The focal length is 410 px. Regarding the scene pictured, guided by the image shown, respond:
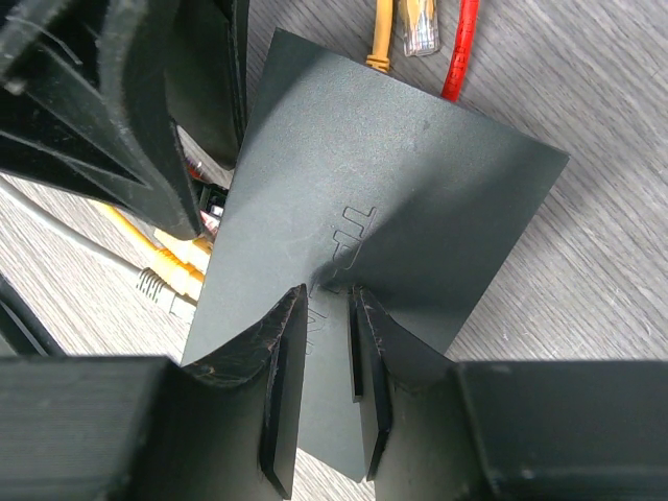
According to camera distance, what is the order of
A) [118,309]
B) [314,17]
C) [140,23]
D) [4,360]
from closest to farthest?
[4,360] < [140,23] < [314,17] < [118,309]

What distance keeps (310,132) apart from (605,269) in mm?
119

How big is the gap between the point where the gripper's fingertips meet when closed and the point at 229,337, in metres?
0.053

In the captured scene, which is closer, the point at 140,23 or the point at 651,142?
the point at 140,23

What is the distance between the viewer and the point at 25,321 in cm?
28.3

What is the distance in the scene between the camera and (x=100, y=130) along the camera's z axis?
4.45 inches

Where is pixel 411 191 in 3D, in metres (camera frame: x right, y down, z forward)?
(0.025, -0.019, 0.135)

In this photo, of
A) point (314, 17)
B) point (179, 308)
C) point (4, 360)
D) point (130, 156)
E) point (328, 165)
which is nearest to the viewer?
point (4, 360)

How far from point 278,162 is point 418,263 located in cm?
6.0

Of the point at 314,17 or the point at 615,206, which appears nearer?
the point at 615,206

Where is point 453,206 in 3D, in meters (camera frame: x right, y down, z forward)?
(0.038, -0.014, 0.132)

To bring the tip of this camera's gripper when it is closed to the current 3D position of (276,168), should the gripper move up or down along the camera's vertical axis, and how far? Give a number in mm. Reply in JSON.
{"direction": "up", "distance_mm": 47}

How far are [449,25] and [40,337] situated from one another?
0.313 metres

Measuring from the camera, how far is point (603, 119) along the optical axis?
0.140 meters

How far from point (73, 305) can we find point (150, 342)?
62 millimetres

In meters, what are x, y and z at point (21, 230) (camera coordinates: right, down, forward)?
(-0.199, -0.013, 0.255)

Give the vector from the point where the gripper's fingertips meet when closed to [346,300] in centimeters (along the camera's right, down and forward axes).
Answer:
(0.7, 0.1, 0.4)

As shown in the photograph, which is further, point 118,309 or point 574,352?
point 118,309

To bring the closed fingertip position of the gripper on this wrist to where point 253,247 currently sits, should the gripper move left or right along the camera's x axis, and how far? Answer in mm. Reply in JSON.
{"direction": "left", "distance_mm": 29}

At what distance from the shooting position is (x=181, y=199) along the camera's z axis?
136 mm

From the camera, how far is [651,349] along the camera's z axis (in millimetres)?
150

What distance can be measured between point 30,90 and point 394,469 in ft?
0.404

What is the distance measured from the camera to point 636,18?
13.1 centimetres

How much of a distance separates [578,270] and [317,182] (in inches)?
4.07

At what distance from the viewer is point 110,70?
79 mm

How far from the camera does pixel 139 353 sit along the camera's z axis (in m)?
0.244

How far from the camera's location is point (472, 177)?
12.8 centimetres
